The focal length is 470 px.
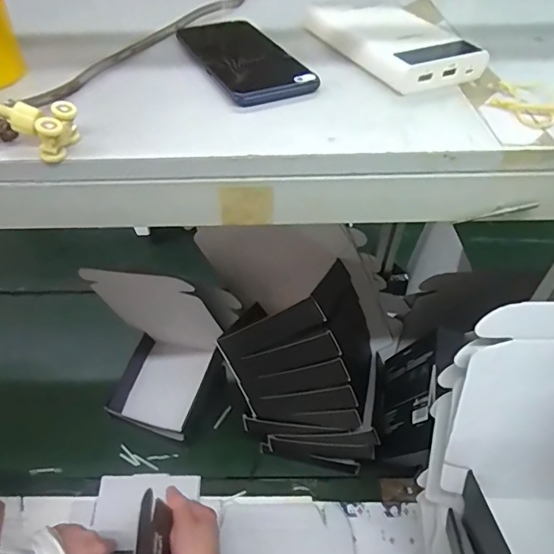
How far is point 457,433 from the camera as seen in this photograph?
1.430ft

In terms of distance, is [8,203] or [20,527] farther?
[20,527]

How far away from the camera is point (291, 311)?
557 mm

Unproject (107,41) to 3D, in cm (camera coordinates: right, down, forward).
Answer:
(-16.3, -22.5, 45.7)

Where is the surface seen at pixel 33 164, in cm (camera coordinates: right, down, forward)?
(-15.9, -7.3, 30.2)

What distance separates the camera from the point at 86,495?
0.668 meters

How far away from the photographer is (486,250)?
113.1 centimetres

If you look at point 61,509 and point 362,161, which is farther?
point 61,509

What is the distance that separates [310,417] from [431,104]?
42.7 centimetres

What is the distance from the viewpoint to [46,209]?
325 millimetres

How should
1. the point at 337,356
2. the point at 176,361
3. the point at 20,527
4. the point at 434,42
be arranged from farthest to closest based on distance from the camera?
the point at 176,361 → the point at 20,527 → the point at 337,356 → the point at 434,42

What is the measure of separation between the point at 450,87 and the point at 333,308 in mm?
276

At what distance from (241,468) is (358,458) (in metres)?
0.186

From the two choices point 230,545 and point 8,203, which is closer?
point 8,203

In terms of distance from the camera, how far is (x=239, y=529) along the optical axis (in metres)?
0.654

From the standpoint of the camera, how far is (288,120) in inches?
14.01

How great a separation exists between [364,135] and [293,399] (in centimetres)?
39.3

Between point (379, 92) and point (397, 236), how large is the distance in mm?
570

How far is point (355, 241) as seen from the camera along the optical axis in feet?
2.208

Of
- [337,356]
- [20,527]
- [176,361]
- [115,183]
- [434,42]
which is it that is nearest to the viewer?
[115,183]

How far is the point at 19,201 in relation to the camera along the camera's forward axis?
1.049ft

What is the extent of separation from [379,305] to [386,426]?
174mm

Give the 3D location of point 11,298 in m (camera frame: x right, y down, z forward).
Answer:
(-0.573, 0.046, 0.974)
